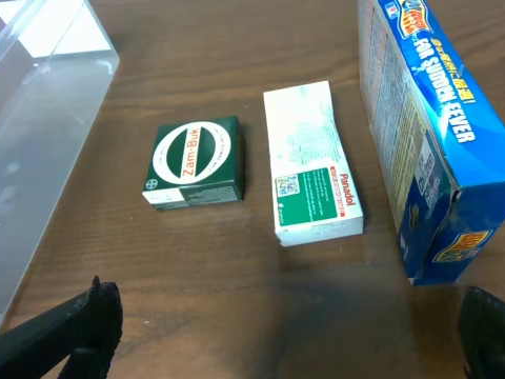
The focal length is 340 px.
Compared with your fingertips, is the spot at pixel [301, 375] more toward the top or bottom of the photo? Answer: The spot at pixel [301, 375] is closer to the bottom edge than the fingertips.
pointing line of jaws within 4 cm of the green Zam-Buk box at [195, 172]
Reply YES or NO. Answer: NO
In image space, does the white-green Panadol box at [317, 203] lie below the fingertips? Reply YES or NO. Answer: NO.
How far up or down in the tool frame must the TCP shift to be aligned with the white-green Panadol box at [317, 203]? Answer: The TCP, moving up or down in the gripper's frame to center on the white-green Panadol box at [317, 203], needs to go 2.1 cm down.
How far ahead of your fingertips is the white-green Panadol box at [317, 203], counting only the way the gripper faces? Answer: The white-green Panadol box at [317, 203] lies ahead of the gripper tips, along the gripper axis, by 10.7 cm.
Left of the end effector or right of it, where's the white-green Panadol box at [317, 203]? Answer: Aligning the TCP with the white-green Panadol box at [317, 203] requires a shift to the right.
